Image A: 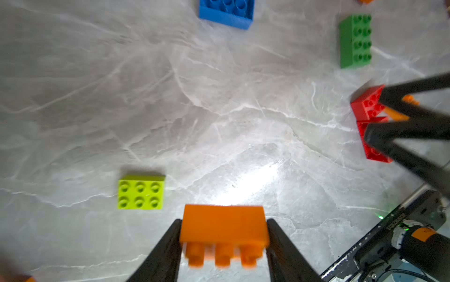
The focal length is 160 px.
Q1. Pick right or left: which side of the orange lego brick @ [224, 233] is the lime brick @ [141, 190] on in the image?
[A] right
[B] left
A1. [B]

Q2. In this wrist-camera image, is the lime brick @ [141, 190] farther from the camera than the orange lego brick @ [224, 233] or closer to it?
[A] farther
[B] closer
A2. [A]

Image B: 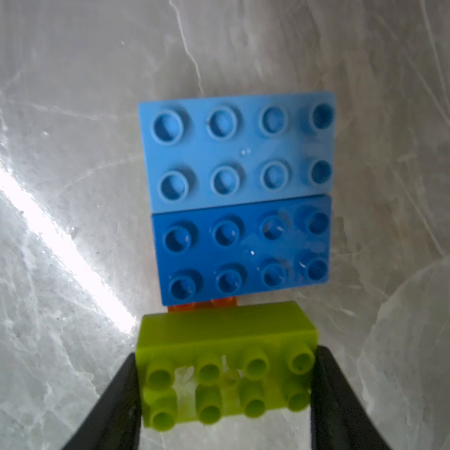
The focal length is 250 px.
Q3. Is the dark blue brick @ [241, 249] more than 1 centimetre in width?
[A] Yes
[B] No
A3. [A]

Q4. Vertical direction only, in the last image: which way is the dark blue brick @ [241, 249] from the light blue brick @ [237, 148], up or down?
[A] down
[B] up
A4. [A]

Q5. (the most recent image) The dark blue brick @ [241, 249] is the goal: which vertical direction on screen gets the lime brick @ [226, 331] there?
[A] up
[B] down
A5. [A]

